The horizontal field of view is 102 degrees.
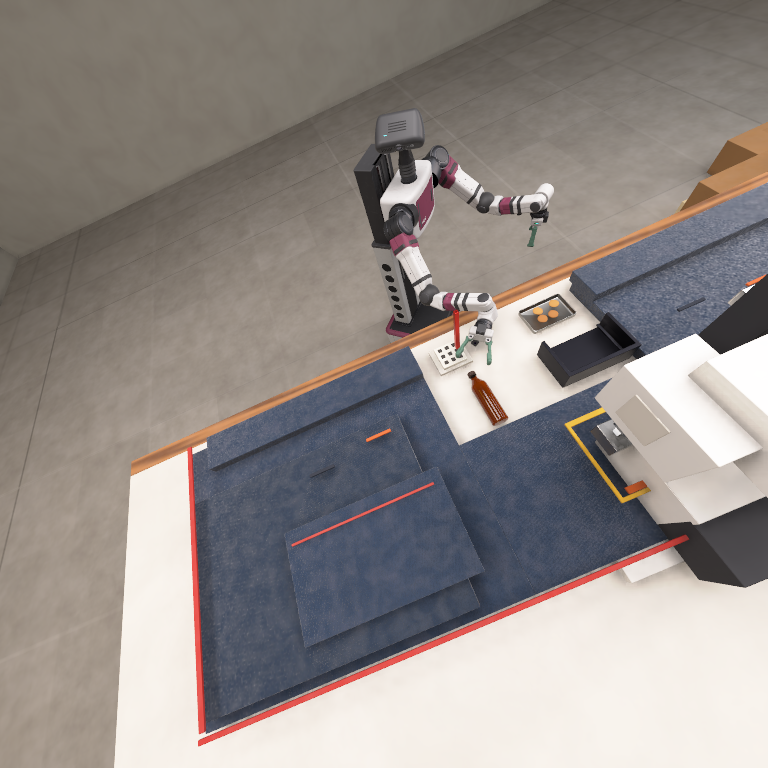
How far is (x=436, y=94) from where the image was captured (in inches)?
149.14

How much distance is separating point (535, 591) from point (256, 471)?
98.9 centimetres

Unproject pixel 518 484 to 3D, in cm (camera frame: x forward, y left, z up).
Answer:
(96.7, -41.8, -31.2)

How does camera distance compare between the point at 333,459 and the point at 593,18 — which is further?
the point at 593,18

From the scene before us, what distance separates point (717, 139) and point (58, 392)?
610.3 cm

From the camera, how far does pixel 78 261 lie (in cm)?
399.1

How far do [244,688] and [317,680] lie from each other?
19.9 cm

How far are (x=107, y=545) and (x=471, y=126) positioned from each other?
4927 millimetres

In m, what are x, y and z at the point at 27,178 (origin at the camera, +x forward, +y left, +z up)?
(3.813, 4.369, 2.518)

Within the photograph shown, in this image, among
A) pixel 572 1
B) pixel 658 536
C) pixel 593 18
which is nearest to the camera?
pixel 658 536

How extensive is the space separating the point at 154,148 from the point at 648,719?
6.158 metres

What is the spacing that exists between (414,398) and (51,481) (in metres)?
3.154

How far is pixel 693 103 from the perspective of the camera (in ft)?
8.908

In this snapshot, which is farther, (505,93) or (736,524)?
(505,93)

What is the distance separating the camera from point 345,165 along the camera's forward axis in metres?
3.552

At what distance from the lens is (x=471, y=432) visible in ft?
3.690

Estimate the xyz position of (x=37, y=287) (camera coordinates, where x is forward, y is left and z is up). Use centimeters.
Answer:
(393.6, 438.2, 122.0)

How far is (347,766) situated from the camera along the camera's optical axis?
81.7cm

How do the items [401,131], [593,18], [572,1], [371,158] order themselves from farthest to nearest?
[572,1] → [593,18] → [371,158] → [401,131]

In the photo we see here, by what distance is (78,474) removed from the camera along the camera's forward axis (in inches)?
96.72

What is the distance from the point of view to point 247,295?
294.3 centimetres

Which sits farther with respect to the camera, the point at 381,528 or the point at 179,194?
the point at 179,194

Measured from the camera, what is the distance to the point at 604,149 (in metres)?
2.715
